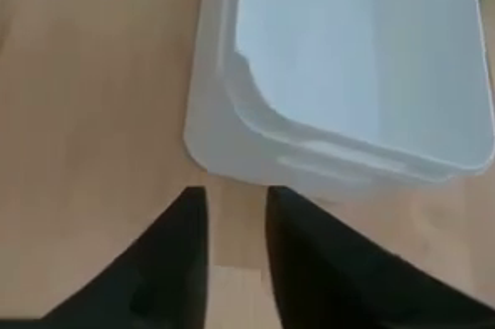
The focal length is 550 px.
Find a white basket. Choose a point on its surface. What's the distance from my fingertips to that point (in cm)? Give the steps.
Where the fingertips would meet: at (235, 208), depth ≈ 10.9 cm
White basket: at (341, 97), depth ≈ 36.1 cm
Ahead = object depth - fingertip depth = 36.1 - 10.9 = 25.2 cm
Right of the fingertips ≈ 9.5 cm
Down from the fingertips ≈ -3.1 cm
Distance = √(ahead² + right² + down²) = √(25.2² + 9.5² + (-3.1)²) = 27.1 cm
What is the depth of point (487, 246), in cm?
37.3
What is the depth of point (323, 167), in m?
0.270
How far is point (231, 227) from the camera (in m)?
0.311
